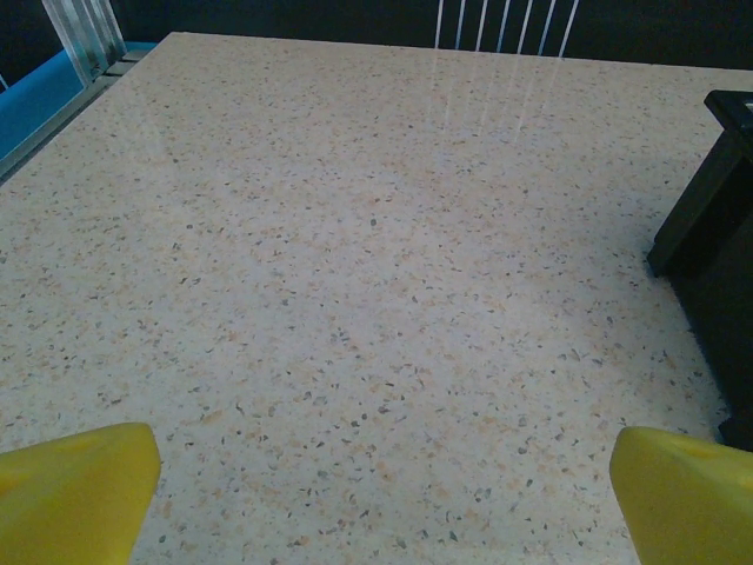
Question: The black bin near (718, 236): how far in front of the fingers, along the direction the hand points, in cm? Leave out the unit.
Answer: 11.3

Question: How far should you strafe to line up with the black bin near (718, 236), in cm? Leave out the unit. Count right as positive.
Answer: 14.0

